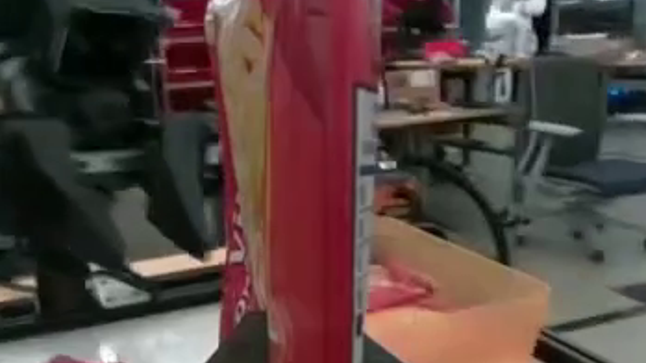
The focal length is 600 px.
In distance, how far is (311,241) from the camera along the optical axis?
0.227 ft

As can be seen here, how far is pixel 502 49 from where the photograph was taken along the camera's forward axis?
358.9 centimetres

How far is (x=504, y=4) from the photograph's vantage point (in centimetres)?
350.0

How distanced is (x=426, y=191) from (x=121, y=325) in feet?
10.54

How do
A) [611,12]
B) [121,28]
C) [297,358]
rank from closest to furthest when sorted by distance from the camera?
1. [297,358]
2. [121,28]
3. [611,12]

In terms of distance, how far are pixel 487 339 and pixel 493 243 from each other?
2978 millimetres

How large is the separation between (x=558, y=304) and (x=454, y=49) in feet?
6.63

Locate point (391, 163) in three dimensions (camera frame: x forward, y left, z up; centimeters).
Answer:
(341.6, -35.7, 9.0)

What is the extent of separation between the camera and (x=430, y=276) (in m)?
0.62

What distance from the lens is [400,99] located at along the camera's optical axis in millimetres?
3784

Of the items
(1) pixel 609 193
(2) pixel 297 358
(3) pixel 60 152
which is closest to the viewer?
(2) pixel 297 358

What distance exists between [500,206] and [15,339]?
3.43 m

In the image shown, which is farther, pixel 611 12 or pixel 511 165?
pixel 611 12

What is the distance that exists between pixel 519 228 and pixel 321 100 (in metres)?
3.70

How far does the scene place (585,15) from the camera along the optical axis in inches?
218.82

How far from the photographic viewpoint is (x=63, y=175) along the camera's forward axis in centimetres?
24.2

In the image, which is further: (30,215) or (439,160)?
(439,160)

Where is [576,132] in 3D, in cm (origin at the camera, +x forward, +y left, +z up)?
(332.2, -126.4, 23.8)

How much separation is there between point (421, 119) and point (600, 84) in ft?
3.07

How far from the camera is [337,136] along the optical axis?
6.7cm

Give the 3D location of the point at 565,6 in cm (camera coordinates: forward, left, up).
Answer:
(551.5, -197.7, 144.4)

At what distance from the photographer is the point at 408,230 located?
65.2cm
